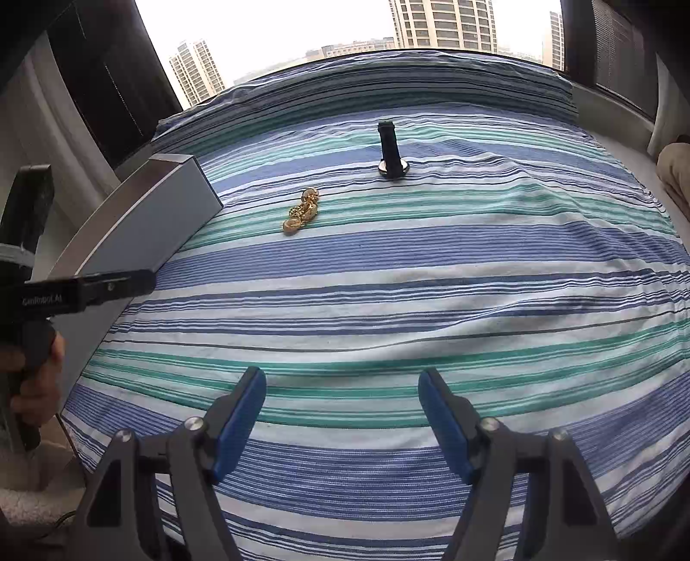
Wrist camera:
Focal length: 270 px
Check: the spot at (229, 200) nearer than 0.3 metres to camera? nope
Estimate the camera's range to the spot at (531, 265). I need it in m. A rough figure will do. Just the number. 0.20
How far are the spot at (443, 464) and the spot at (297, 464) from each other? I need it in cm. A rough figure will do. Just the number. 10
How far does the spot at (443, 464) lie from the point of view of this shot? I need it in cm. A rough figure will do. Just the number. 14
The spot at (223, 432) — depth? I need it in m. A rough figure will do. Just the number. 0.07
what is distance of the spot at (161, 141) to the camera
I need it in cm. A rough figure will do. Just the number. 56
